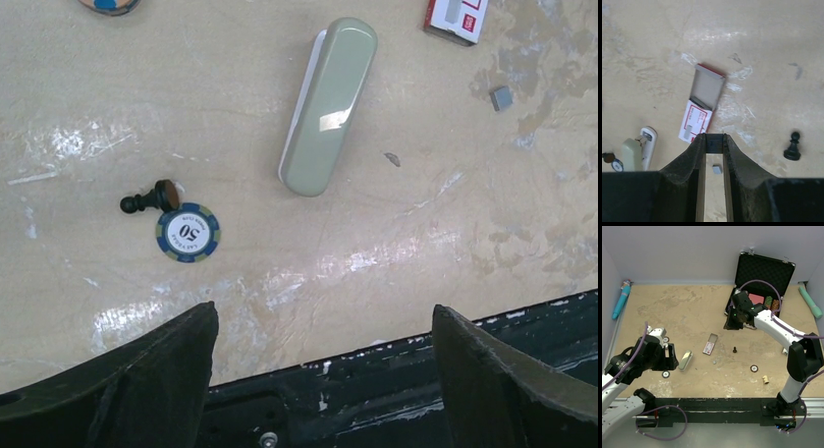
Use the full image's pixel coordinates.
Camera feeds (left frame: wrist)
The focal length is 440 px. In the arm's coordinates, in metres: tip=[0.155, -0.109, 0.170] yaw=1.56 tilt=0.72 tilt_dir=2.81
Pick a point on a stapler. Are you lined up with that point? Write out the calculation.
Stapler: at (329, 104)
Spot straight below the gripper: (270, 238)
Gap right in the image: about 0.029 m
Gap up in the image: about 0.083 m
Image right, in the arm's axes = (cos(yaw), sin(yaw)) = (cos(1.56), sin(1.56)) = (0.011, 1.000)
Image up, in the arm's axes = (-sin(yaw), cos(yaw)) = (-1.000, 0.011)
Move = gap right * image right + gap up * image up = 0.029 * (0.011, 1.000) + 0.083 * (-1.000, 0.011) = (-0.083, 0.030) m
New position = tip + move = (0.155, -0.109) + (-0.083, 0.030) = (0.072, -0.079) m
Distance to move = sqrt((-0.083)^2 + 0.030^2) = 0.088 m
Lined up (within 0.02 m)? 0.088 >= 0.02, so no
